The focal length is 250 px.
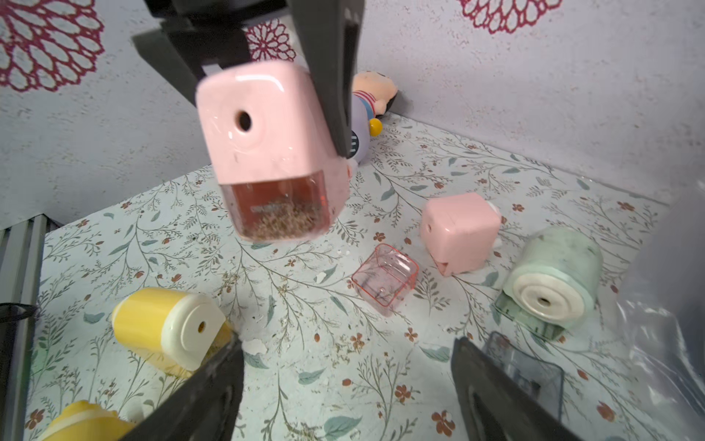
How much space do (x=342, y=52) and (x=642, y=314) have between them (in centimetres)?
30.0

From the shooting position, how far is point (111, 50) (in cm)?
41.4

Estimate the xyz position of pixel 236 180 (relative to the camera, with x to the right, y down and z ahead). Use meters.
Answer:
(-0.054, -0.016, 0.118)

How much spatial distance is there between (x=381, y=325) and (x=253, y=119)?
22.7 cm

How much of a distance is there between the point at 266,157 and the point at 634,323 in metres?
0.312

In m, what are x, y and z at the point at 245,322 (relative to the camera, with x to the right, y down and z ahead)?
(-0.116, 0.110, 0.274)

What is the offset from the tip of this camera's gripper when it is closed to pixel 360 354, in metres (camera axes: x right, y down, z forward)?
(0.010, 0.077, 0.149)

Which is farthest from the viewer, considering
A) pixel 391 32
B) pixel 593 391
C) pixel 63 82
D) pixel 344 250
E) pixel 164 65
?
pixel 391 32

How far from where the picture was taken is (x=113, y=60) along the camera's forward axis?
421 millimetres

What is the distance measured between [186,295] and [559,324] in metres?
0.315

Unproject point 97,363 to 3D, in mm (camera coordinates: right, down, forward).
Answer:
(-259, 141, 253)

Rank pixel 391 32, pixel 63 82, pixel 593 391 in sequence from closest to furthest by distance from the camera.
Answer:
pixel 593 391, pixel 63 82, pixel 391 32

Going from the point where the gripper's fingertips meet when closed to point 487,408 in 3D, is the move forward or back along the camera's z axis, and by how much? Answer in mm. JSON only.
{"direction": "back", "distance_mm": 23}

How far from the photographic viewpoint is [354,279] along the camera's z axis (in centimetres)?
30.4

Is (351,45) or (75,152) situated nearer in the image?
(351,45)

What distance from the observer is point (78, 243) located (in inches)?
15.01

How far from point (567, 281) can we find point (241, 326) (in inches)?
11.96

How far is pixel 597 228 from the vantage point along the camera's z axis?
0.334m

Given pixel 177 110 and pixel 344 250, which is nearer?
pixel 344 250

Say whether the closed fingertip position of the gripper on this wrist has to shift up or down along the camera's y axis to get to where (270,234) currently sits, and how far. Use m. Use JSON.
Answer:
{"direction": "up", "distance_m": 0.042}

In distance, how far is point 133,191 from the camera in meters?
0.518

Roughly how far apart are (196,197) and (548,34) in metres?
0.648

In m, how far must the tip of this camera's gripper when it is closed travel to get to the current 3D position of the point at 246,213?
0.078

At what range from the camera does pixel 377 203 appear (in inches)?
15.81

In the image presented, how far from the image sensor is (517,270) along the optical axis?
21.4 cm

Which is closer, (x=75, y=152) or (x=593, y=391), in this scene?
(x=593, y=391)

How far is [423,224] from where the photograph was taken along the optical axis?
0.936ft
